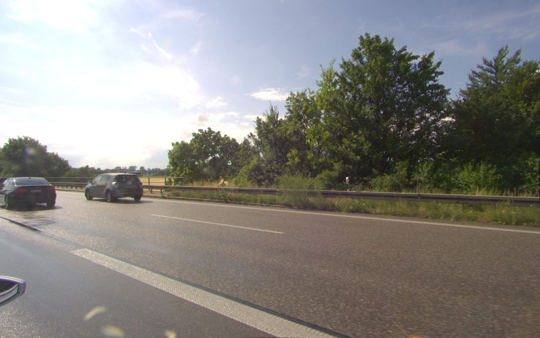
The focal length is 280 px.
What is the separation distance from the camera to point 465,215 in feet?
30.3

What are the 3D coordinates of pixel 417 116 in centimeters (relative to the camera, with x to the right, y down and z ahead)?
(869, -325, 1630)

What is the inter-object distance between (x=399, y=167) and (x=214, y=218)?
30.0ft

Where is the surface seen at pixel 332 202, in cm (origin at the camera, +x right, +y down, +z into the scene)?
(271, 118, 1213)

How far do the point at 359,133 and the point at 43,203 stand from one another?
17.9m

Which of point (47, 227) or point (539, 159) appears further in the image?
point (539, 159)

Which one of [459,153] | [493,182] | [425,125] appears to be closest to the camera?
[493,182]

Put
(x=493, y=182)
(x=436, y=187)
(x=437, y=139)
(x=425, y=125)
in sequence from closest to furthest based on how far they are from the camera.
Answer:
1. (x=493, y=182)
2. (x=436, y=187)
3. (x=425, y=125)
4. (x=437, y=139)

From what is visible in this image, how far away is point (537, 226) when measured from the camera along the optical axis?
8.13 metres

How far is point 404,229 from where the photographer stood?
7.57 metres

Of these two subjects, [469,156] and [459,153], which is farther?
[459,153]

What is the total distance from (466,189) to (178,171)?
81.0 feet

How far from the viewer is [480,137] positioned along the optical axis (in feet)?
49.6

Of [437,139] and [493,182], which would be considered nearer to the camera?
[493,182]

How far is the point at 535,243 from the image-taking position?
5979 millimetres

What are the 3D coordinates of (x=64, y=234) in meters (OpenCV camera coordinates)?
(-5.23, 1.48, 7.02)

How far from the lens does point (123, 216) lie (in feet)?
32.8

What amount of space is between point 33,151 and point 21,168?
456 centimetres

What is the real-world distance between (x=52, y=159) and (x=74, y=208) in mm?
56763

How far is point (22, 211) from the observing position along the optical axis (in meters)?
11.8

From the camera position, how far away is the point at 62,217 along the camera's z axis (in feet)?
32.4

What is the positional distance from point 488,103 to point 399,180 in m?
6.01

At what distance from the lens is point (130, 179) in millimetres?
16989
